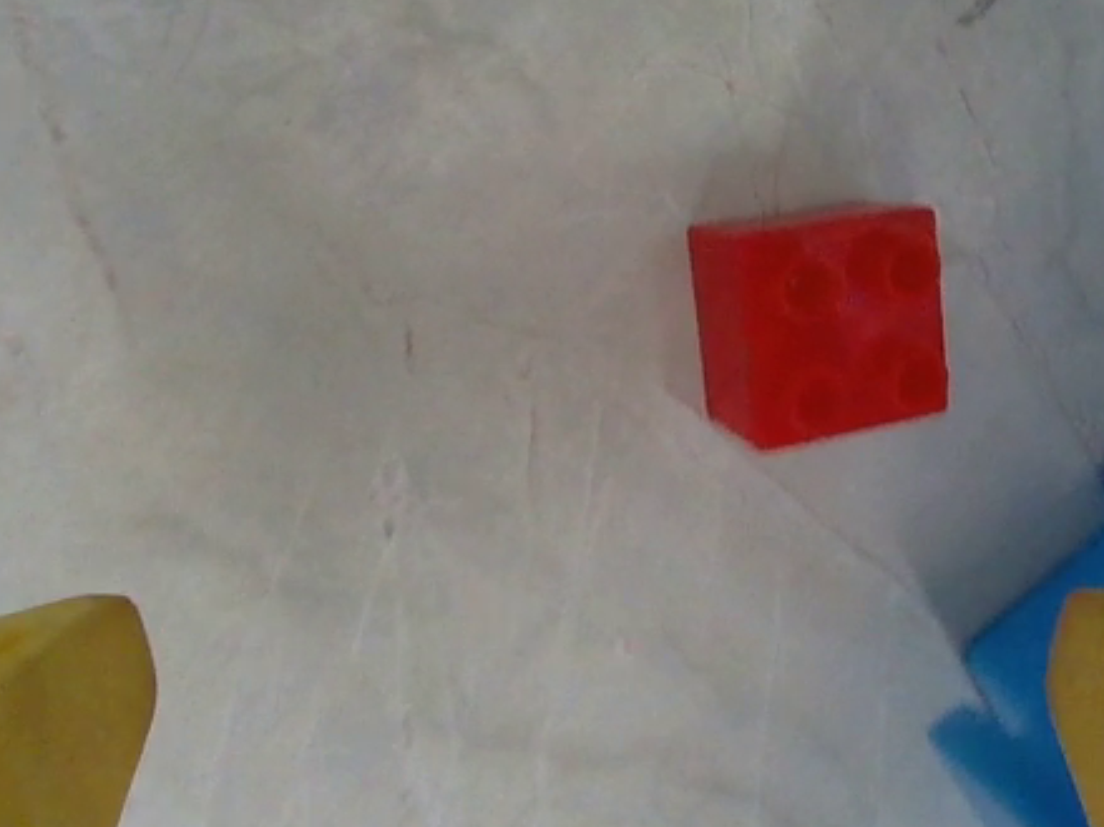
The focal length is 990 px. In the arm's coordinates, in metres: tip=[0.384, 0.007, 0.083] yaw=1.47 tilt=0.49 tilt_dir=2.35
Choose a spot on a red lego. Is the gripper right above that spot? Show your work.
Red lego: pixel (818, 302)
Where the gripper would land: (467, 478)
Gap right in the picture: about 0.047 m
Gap up in the picture: about 0.027 m
Picture right, in the arm's axes = (cos(yaw), sin(yaw)) = (cos(1.47), sin(1.47)) = (0.101, 0.995)
Picture up, in the arm's axes = (-sin(yaw), cos(yaw)) = (-0.995, 0.101)
Move = gap right * picture right + gap up * picture up = 0.047 * (0.101, 0.995) + 0.027 * (-0.995, 0.101) = (-0.022, 0.049) m
Goal = tip + move = (0.384, 0.007) + (-0.022, 0.049) = (0.362, 0.056) m
Length of the move = sqrt((-0.022)^2 + 0.049^2) = 0.054 m
Lined up (within 0.02 m)? 0.054 >= 0.02, so no
